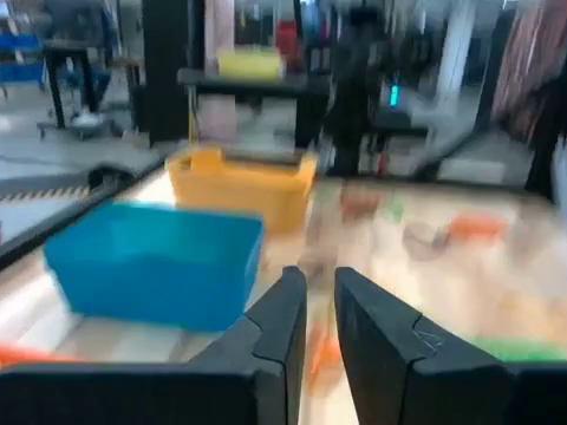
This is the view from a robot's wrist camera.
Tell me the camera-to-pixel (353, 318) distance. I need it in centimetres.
~8.4 centimetres

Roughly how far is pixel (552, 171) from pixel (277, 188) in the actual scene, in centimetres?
~51.7 centimetres

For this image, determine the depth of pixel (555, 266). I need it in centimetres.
~48.1 centimetres

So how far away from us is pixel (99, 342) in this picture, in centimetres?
~32.7 centimetres

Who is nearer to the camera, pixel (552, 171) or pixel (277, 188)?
Pixel (277, 188)

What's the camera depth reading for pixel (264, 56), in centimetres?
~115.0 centimetres

